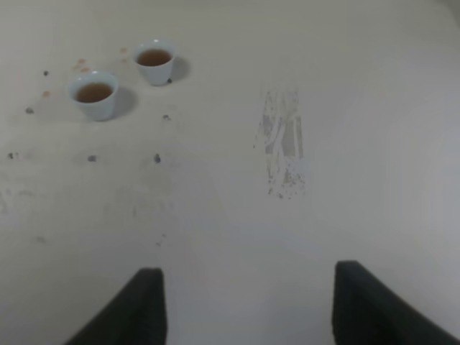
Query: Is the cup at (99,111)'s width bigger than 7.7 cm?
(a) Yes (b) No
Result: b
